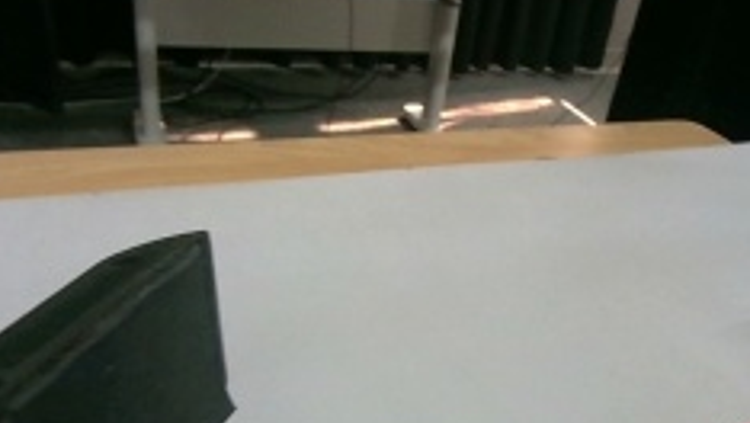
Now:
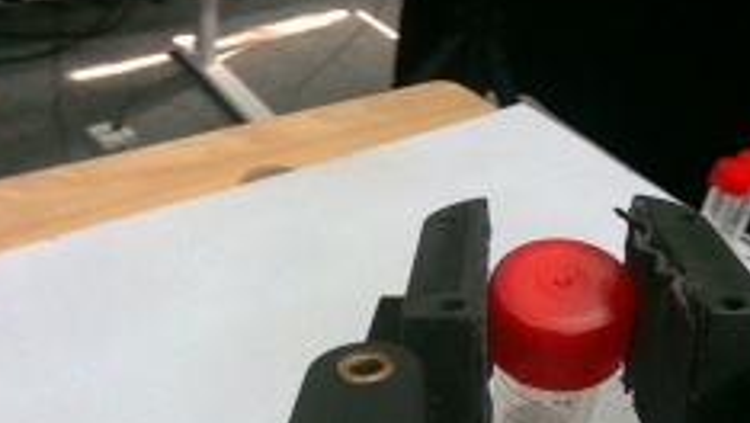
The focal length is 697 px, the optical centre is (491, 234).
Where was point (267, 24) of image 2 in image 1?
[482, 103]
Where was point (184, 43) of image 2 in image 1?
[413, 110]
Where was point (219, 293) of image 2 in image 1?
[535, 224]
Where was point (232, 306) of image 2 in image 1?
[546, 233]
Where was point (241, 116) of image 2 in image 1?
hidden
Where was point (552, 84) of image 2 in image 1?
out of view
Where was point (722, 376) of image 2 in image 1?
on the gripper
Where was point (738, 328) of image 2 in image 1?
on the gripper
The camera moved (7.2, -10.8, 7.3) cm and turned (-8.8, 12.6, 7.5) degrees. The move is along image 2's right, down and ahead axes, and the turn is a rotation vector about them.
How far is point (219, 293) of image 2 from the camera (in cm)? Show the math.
In image 1: (535, 224)
Lens distortion: small
With the camera's turn undone = (535, 224) rotated by (8.8, -12.6, -7.5) degrees = (371, 119)
Disparity in y = 119 - 293 = -174 px
Pixels from centre = 119 - 234 = -115 px
Depth = (focal length * move down - pixels from centre * move ahead) / disparity = (697 * (-10.8) - (-115) * 7.3) / (-174) = (-7527.6 - (-839.5)) / (-174) = -6688.1 / (-174) = 38.4 cm
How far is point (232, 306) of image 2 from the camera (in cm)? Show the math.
In image 1: (546, 233)
Lens distortion: small
With the camera's turn undone = (546, 233) rotated by (8.8, -12.6, -7.5) degrees = (384, 127)
Disparity in y = 127 - 306 = -179 px
Pixels from centre = 127 - 234 = -107 px
Depth = (focal length * move down - pixels from centre * move ahead) / disparity = (697 * (-10.8) - (-107) * 7.3) / (-179) = (-7527.6 - (-781.1)) / (-179) = -6746.5 / (-179) = 37.7 cm
